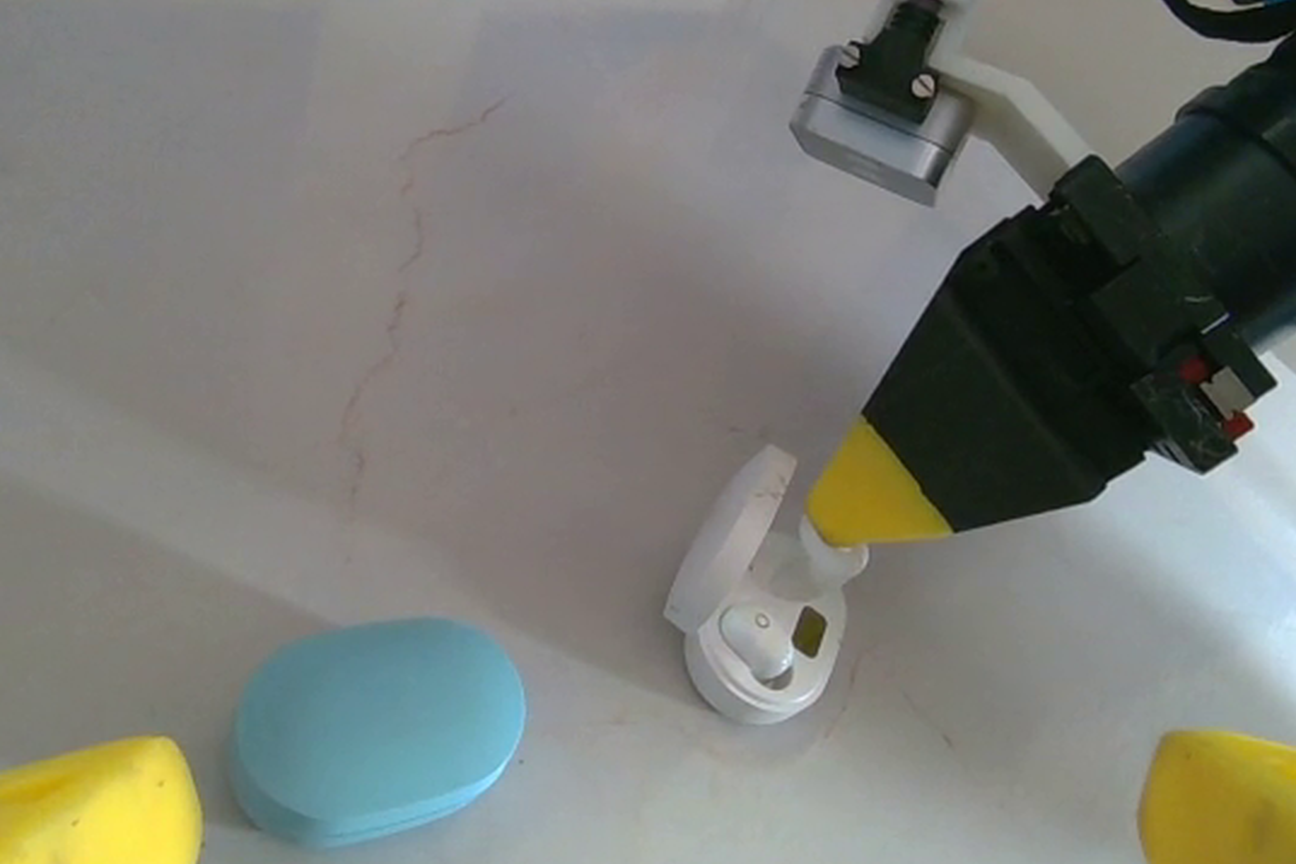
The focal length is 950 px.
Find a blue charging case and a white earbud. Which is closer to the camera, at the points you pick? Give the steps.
Blue charging case: pixel (372, 727), depth ~ 18.8 cm
White earbud: pixel (749, 626), depth ~ 25.0 cm
Compare the depths: 18.8 < 25.0
Closer: blue charging case
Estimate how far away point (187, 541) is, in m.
0.222
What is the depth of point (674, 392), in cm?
32.6
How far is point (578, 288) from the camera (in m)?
0.338
